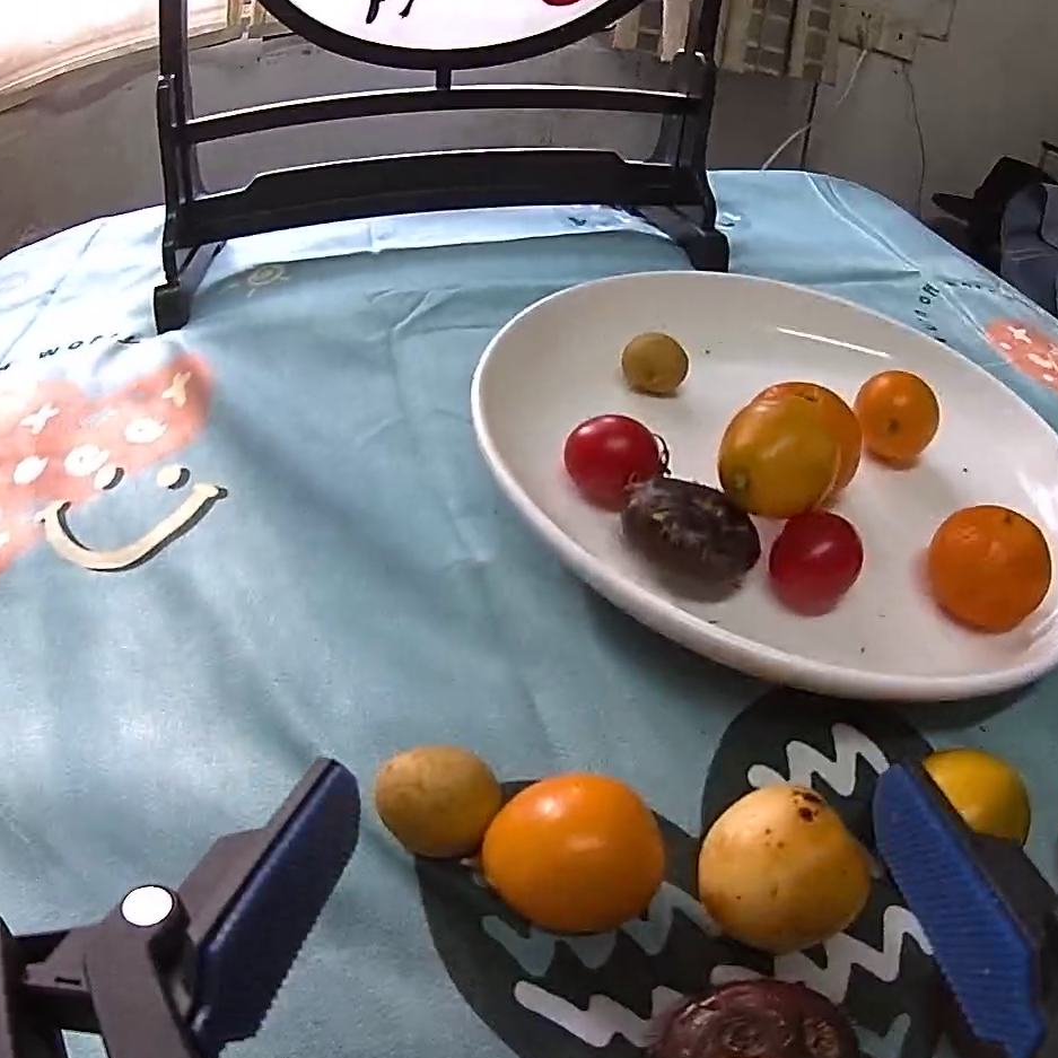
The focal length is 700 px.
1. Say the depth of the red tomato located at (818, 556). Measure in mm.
200
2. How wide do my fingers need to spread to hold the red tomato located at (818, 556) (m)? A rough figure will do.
0.03
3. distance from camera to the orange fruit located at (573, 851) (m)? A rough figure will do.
0.13
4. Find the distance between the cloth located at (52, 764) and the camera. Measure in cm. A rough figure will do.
14
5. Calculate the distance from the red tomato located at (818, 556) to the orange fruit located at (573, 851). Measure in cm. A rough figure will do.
11
